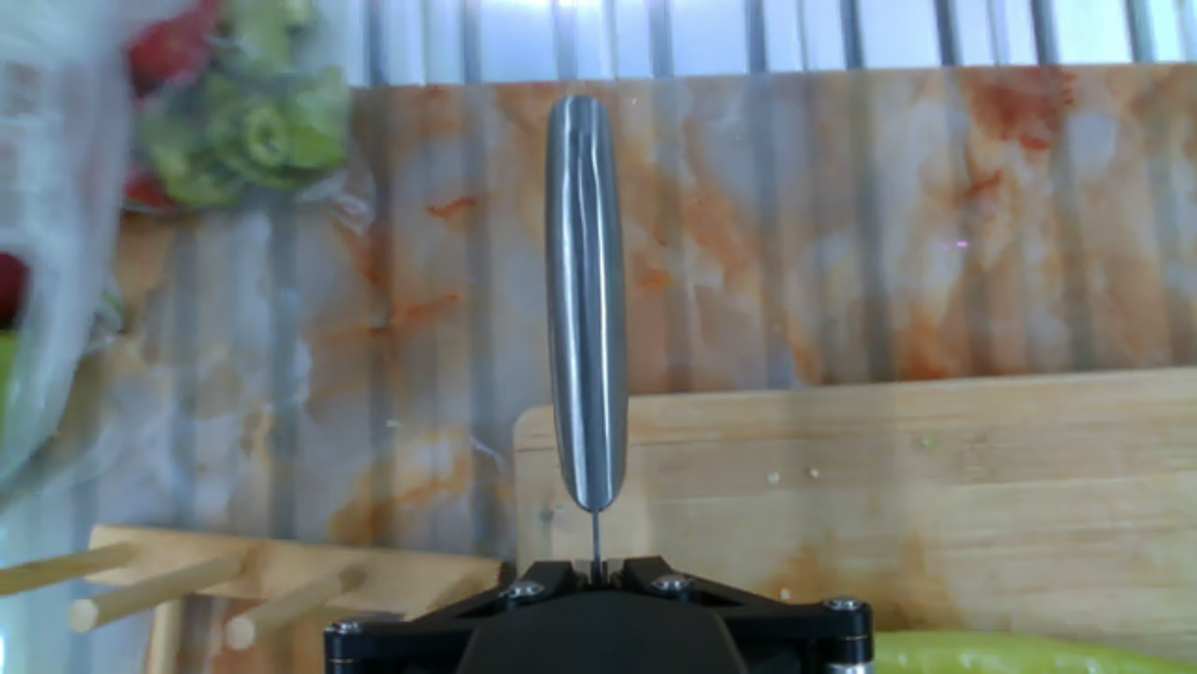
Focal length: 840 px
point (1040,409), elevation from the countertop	1.8 centimetres
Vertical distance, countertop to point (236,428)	0.0 centimetres
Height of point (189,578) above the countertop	5.3 centimetres
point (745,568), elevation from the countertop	1.8 centimetres
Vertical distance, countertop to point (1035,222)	0.0 centimetres
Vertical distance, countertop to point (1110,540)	1.9 centimetres
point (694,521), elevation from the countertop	1.7 centimetres
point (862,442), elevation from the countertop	1.8 centimetres
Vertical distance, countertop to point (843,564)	1.8 centimetres
